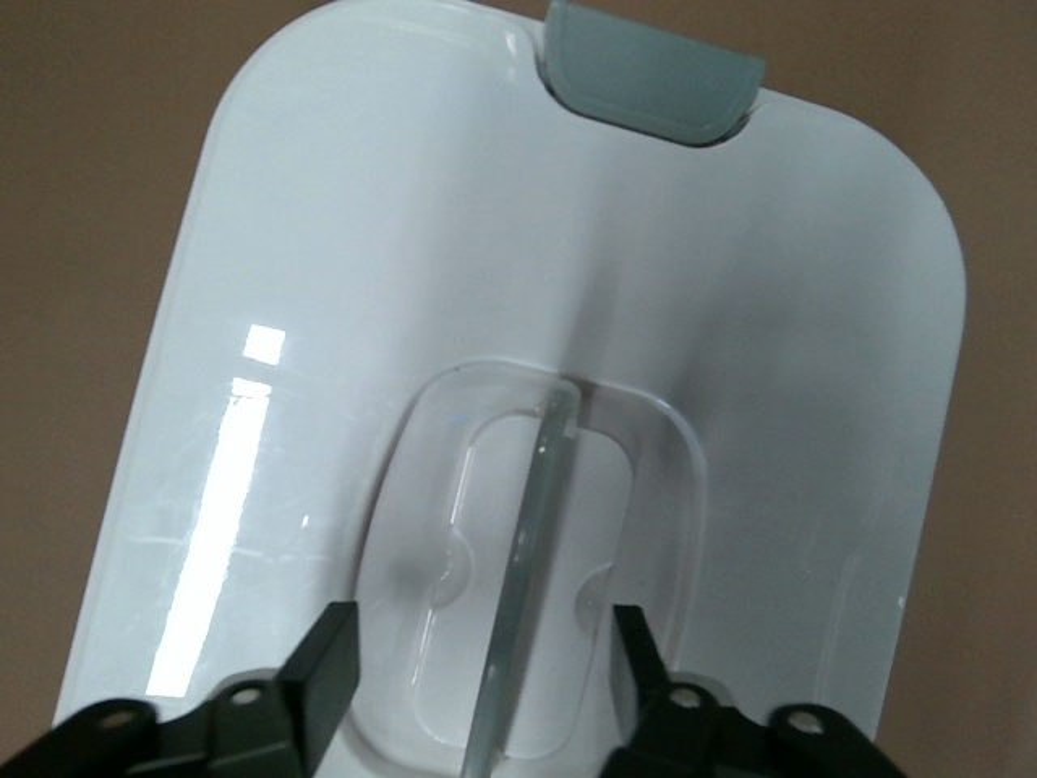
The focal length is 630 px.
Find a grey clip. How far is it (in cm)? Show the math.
Pixel: (645, 80)
Edge pixels: (545, 49), (747, 110)
Span in the image = sqrt((747 - 545)**2 + (110 - 49)**2) = 211 px
Real span ~ 6.9 cm
Depth = focal length * real span / span in the image = 630 * 6.9 / 211 = 20.6 cm
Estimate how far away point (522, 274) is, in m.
0.201
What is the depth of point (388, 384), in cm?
20.1
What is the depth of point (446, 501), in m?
0.200
